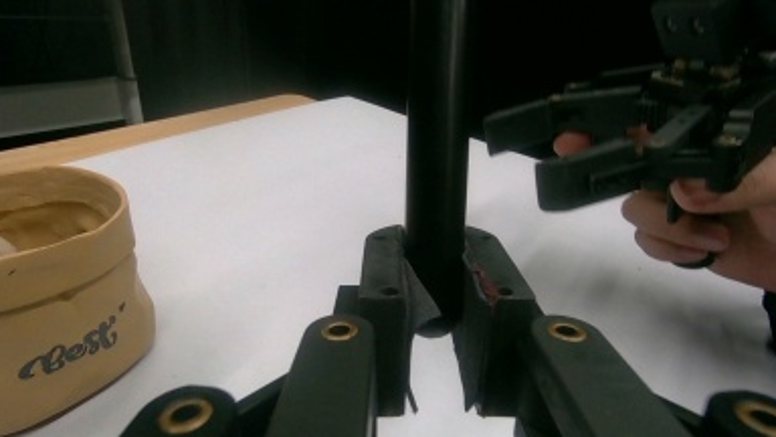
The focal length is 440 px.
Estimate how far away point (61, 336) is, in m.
0.157
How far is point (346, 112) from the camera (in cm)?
55.5
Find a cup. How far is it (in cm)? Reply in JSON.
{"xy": [47, 304], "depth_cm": 14.9}
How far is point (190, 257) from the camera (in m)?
0.269
